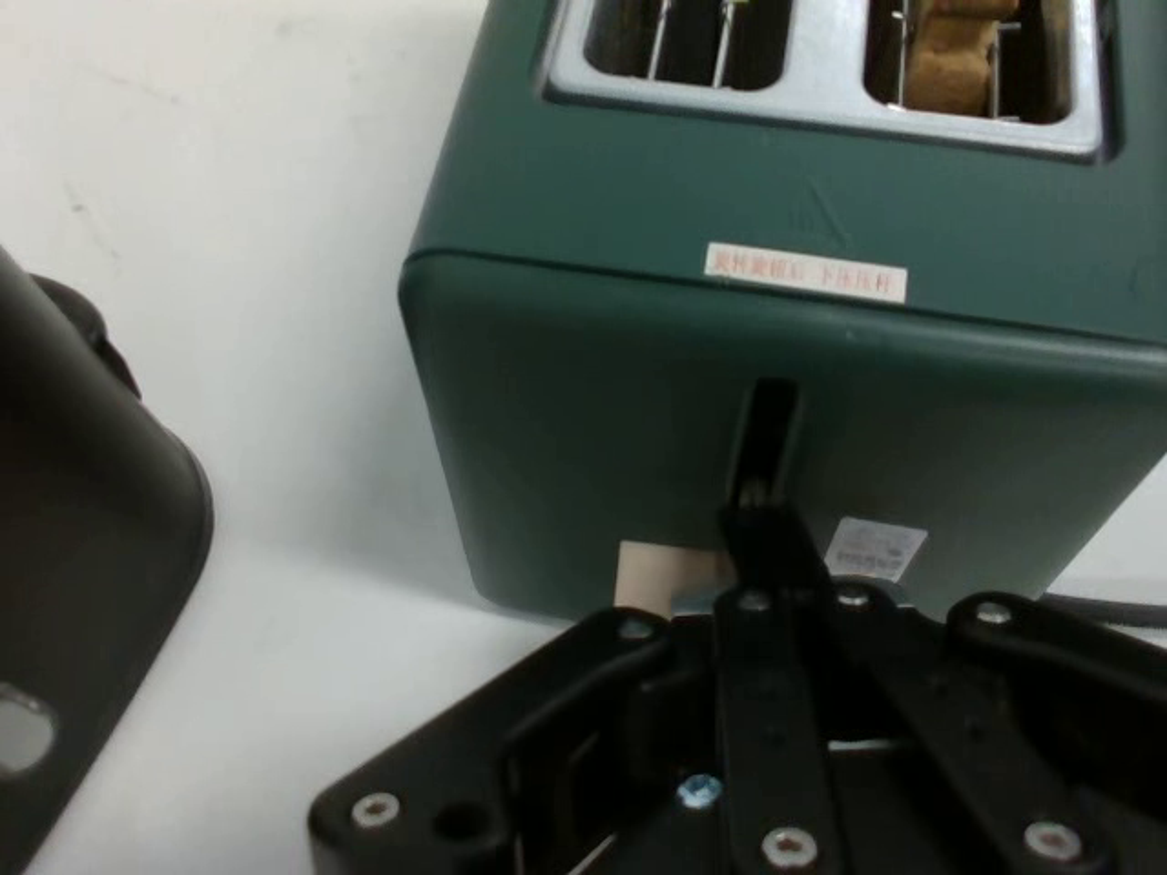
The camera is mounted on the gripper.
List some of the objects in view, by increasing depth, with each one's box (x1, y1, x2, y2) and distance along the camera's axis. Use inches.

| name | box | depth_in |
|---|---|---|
| black plastic object | [310, 507, 1167, 875] | 4.5 |
| green toaster | [399, 0, 1167, 616] | 6.8 |
| bread slice | [904, 0, 1021, 117] | 8.7 |
| black plastic object | [0, 250, 212, 873] | 10.6 |

